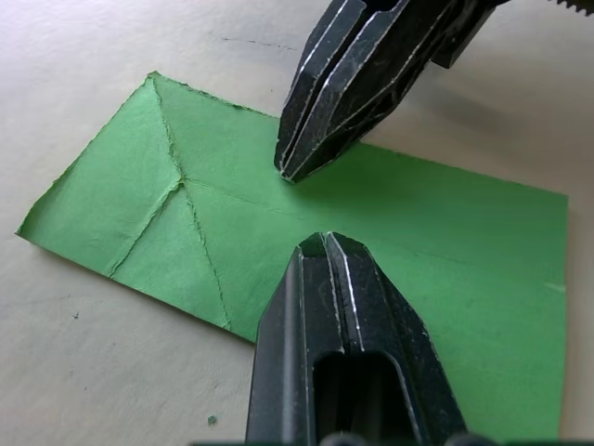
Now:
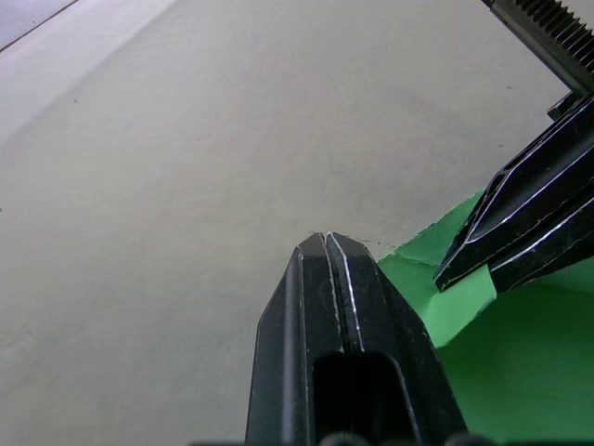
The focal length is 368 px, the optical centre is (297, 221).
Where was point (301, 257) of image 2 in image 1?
on the gripper
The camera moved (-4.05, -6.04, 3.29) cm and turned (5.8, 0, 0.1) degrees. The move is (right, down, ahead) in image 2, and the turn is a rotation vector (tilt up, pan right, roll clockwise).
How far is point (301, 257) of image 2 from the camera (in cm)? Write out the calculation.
Same point in image 1: it moves with the camera, so can't triangulate
Estimated depth ≈ 7.5 cm
